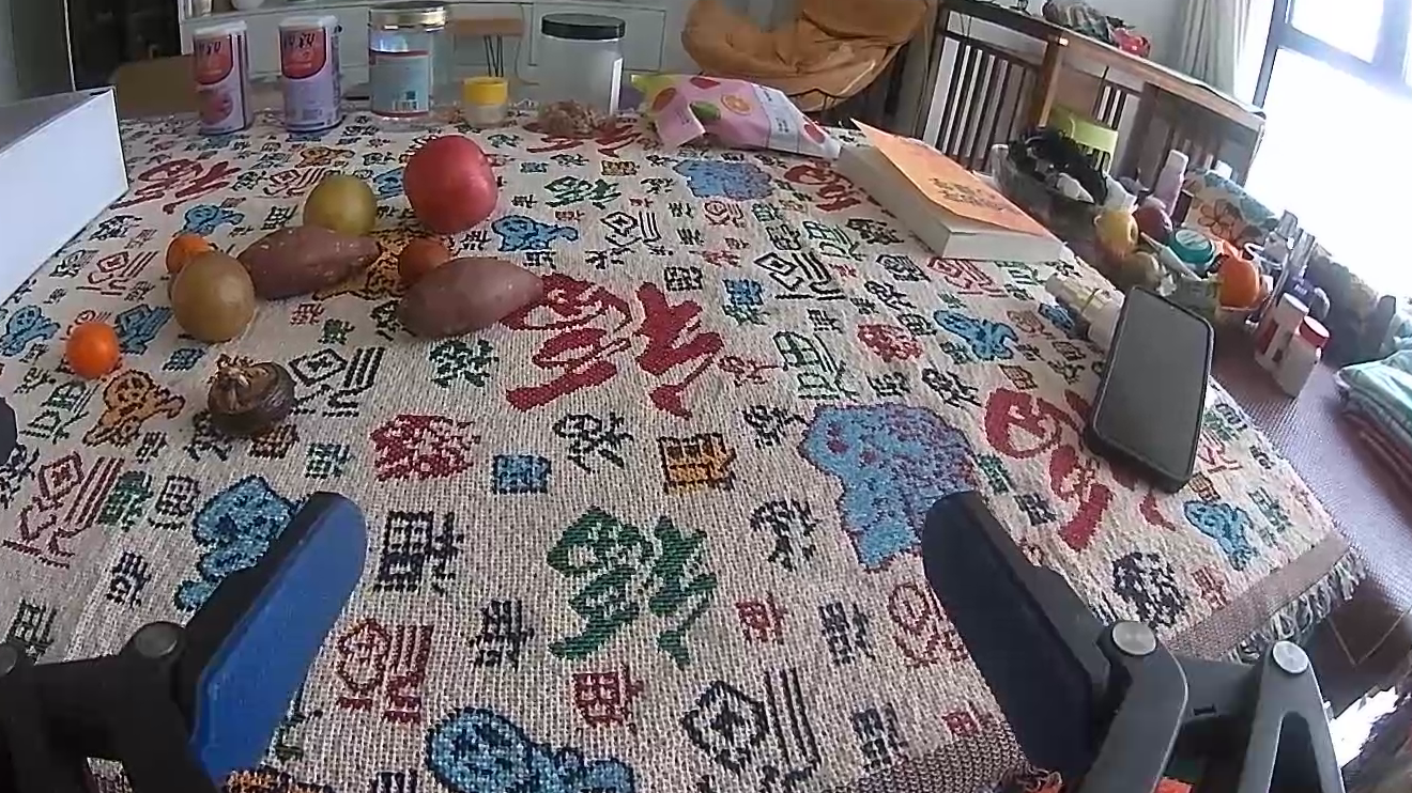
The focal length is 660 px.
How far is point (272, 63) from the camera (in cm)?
259.1
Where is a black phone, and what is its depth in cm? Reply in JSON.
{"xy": [1151, 385], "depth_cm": 31.4}
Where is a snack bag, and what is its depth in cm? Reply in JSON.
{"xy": [727, 113], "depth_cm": 62.8}
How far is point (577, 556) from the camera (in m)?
0.231
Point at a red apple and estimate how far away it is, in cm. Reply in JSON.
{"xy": [448, 182], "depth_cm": 40.8}
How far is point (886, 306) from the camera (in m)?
0.412
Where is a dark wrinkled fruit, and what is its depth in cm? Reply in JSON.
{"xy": [251, 397], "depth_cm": 24.9}
